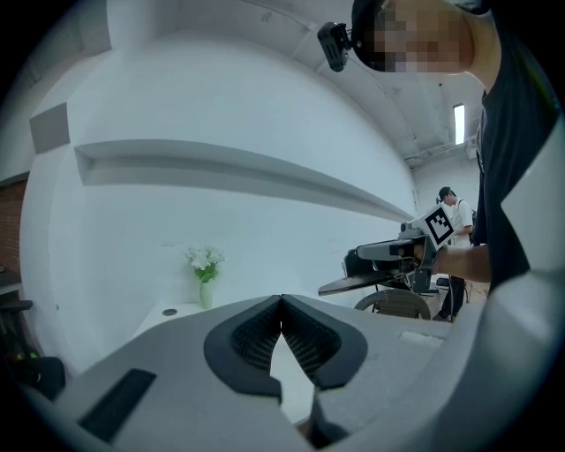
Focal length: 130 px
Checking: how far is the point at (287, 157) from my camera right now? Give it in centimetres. Depth: 66.7cm.
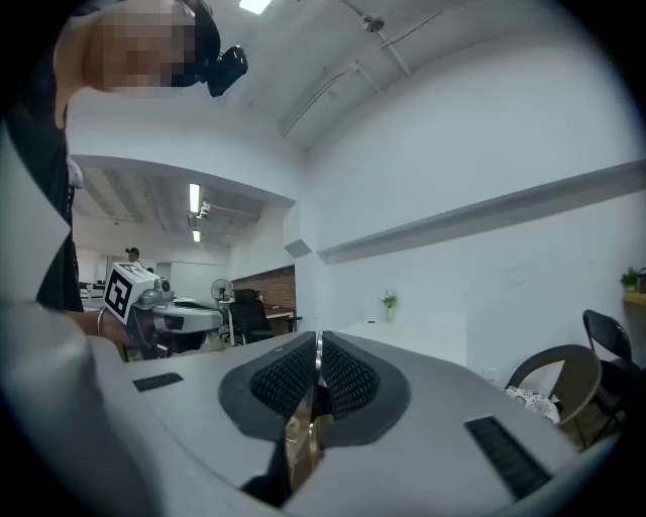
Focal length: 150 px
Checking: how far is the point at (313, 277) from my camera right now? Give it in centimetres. Depth: 170.4cm.
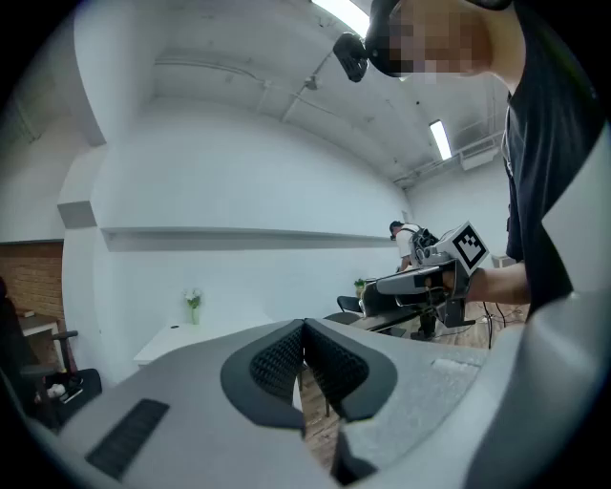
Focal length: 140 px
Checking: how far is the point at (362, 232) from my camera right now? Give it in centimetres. Depth: 198.4cm.
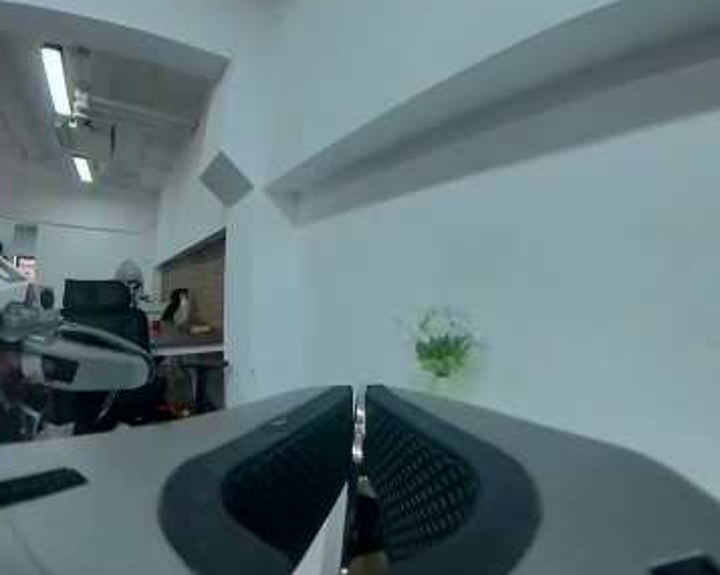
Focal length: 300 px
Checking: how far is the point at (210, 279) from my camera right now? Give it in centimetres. Depth: 247.4cm.
